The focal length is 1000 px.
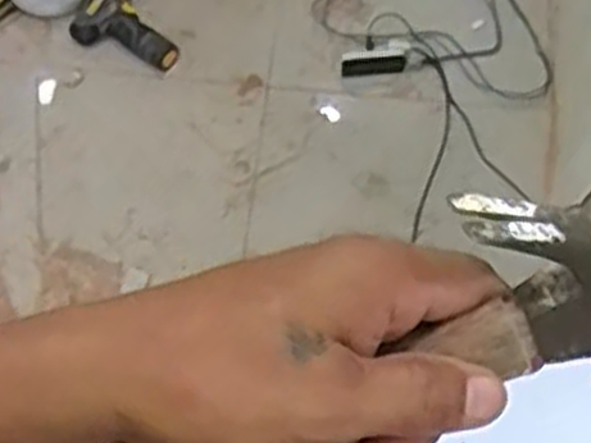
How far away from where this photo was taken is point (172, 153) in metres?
1.728

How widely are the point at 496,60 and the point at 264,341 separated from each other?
1.572m

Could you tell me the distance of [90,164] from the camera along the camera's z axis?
170.1 centimetres

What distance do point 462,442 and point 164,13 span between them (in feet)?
4.431

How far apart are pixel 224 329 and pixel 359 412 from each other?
0.150 feet

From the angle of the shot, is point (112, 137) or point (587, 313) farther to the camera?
point (112, 137)

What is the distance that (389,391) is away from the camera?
29.2cm

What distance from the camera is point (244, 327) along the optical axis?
11.32 inches

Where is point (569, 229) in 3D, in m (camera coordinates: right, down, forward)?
(0.083, 0.003, 0.303)

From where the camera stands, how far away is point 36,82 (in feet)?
5.856

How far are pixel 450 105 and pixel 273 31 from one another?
1.129 ft

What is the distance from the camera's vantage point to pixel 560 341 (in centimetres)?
31.8

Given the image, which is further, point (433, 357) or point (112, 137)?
point (112, 137)

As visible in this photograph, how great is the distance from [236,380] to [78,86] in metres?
1.562

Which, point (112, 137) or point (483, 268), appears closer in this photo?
point (483, 268)

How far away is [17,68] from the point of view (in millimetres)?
1764

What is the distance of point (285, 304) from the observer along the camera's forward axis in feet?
0.957

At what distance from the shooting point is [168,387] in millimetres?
282

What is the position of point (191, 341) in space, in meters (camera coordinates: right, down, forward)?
(-0.030, 0.034, 0.284)

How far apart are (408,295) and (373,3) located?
1595 mm

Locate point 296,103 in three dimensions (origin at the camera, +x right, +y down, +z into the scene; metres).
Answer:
(0.003, -0.203, 1.764)
